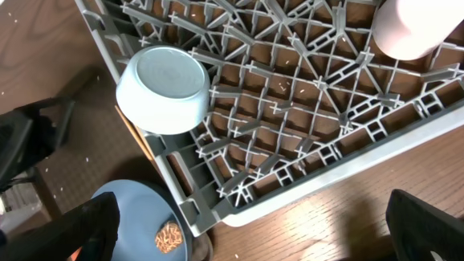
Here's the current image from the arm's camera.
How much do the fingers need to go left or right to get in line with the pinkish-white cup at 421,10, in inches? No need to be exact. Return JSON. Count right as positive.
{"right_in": 6}

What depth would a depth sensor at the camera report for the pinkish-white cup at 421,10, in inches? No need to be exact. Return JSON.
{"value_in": 9}

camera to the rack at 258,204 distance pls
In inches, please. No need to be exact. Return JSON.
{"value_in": 14}

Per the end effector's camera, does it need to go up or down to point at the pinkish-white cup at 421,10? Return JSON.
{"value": "up"}

